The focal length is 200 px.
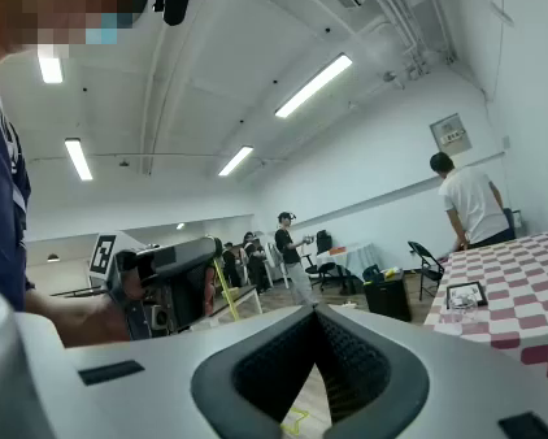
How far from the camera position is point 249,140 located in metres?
4.027

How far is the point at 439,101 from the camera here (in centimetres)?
188.2

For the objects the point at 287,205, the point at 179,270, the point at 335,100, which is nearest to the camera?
the point at 179,270

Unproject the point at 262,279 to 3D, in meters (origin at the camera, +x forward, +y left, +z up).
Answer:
(4.926, 0.302, -1.517)

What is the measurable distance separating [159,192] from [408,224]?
17.384 ft

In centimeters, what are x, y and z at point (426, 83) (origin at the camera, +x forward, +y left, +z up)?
(195.6, -217.1, 204.0)

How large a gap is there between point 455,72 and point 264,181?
494.6 cm

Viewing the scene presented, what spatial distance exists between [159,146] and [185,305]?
4.156m

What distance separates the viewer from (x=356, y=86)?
2.535 metres

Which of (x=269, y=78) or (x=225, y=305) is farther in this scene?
(x=269, y=78)

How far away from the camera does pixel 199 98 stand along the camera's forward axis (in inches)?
105.80

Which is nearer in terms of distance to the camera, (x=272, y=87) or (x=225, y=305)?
(x=225, y=305)

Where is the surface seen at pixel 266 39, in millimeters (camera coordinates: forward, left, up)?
(1853, 190, 2129)

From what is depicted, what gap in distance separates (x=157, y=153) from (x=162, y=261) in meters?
4.331

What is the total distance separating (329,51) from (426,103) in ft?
5.328

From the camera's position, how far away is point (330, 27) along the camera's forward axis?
1640 millimetres

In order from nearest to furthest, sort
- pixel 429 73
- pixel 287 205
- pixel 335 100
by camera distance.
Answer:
pixel 429 73 → pixel 335 100 → pixel 287 205

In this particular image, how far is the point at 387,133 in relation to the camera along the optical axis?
8.700 ft

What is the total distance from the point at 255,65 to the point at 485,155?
3.328 meters

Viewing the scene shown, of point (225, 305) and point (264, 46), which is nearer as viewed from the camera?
point (225, 305)

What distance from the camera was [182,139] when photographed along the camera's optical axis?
3639mm

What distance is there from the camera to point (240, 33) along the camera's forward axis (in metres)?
1.737

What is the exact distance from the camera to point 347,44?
1.824 metres
